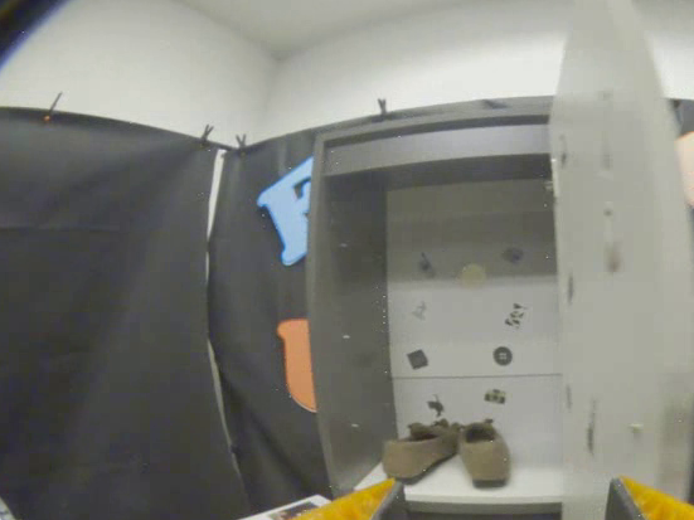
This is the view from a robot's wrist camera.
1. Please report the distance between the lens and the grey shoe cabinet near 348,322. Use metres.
0.715
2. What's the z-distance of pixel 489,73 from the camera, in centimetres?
120.3
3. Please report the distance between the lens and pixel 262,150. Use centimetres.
140.8
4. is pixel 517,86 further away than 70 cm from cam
Yes
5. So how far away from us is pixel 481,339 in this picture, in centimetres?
74.0
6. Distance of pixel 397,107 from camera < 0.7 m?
No
